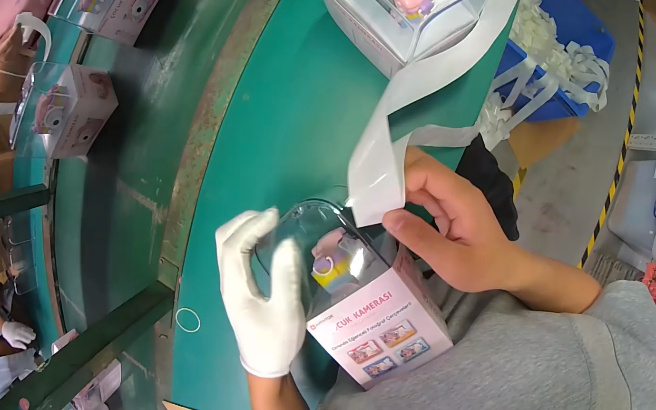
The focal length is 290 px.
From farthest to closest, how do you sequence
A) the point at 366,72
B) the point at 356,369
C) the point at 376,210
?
the point at 366,72
the point at 356,369
the point at 376,210

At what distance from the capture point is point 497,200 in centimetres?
40.4

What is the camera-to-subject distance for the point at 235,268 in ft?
0.69

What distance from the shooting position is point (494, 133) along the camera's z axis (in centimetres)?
94.9

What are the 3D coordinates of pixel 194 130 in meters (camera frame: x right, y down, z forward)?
(-0.191, -0.105, 0.374)

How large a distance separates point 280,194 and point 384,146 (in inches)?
8.27

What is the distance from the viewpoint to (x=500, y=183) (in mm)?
421

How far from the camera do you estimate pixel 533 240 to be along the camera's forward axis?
1.07 m

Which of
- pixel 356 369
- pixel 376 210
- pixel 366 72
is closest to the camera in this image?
pixel 376 210

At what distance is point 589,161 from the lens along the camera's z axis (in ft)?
3.18

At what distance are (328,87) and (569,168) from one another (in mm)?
1278

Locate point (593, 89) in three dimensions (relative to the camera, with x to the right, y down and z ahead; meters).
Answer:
(0.862, -0.397, 0.609)

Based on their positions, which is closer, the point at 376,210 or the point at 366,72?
the point at 376,210

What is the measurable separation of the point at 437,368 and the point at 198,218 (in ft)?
1.16

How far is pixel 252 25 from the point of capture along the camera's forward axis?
33.8 centimetres

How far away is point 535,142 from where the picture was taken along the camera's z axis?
39.36 inches

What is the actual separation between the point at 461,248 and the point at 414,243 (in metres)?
0.03

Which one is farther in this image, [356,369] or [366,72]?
[366,72]

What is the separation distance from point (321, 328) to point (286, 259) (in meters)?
0.07

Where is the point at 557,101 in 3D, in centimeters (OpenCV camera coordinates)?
(68.8, -32.6, 64.9)

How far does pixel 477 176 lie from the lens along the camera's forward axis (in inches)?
15.96

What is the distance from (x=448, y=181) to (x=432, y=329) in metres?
0.13
